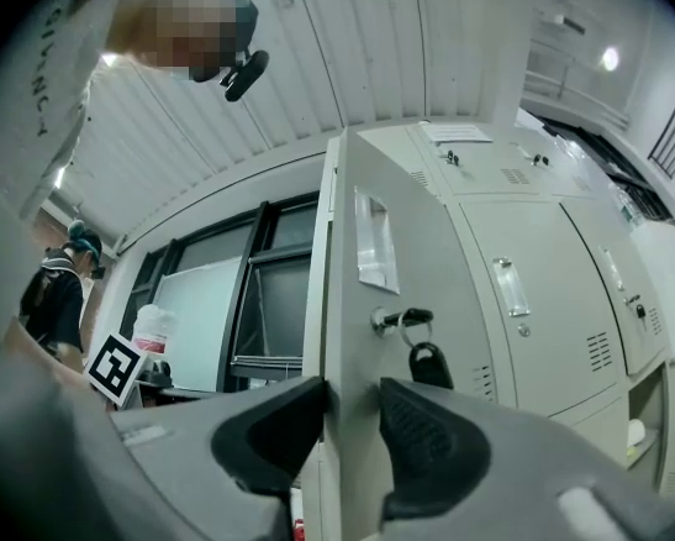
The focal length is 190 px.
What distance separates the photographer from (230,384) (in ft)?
3.482

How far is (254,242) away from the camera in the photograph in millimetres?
1614

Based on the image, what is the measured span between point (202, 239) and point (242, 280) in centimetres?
147.8

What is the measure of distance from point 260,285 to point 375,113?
1796 millimetres

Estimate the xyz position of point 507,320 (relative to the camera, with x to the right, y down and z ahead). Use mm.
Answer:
(263, 74, 217)

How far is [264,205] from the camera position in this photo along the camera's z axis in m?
1.839

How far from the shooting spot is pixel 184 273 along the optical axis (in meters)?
1.924

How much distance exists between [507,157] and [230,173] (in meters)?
2.299

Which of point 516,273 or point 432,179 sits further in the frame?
point 432,179

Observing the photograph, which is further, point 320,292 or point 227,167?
point 227,167

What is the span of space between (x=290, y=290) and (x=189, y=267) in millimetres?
1726

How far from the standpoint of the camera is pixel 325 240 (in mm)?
397

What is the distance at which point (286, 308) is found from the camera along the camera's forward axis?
1.381 m

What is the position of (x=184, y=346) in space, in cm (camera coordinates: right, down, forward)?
(-142.1, 66.8, 138.7)

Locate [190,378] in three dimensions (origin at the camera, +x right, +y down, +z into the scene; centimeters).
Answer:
(-124.7, 87.2, 120.5)

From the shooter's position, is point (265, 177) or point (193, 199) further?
point (193, 199)

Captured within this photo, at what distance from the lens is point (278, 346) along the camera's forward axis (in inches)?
50.60

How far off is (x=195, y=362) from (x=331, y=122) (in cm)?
237.2

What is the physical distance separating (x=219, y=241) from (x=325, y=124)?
1757 mm

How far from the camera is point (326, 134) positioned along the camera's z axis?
5.048 feet

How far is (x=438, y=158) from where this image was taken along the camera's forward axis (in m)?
0.444

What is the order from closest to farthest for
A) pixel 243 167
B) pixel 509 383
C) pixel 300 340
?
pixel 509 383 → pixel 300 340 → pixel 243 167

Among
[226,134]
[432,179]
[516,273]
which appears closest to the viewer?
[516,273]
